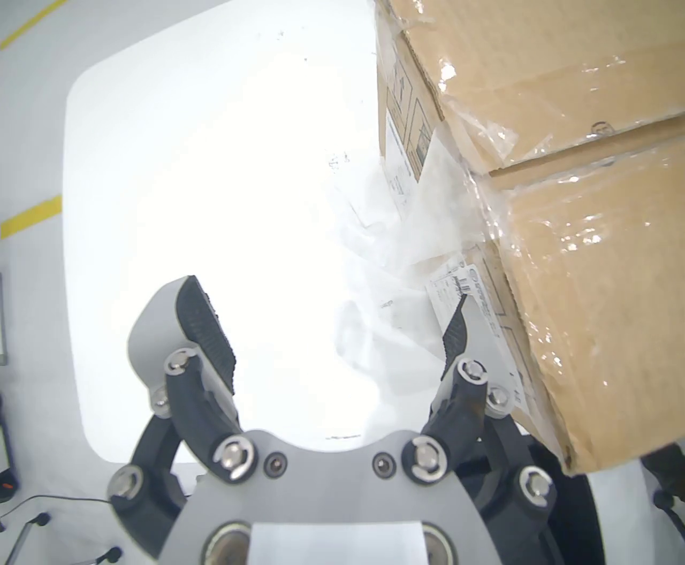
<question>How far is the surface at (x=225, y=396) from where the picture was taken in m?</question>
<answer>Roughly 0.087 m from the viewpoint.</answer>
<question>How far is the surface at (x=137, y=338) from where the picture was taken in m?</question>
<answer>Roughly 0.086 m from the viewpoint.</answer>
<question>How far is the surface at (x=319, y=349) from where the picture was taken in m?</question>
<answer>Roughly 0.277 m from the viewpoint.</answer>
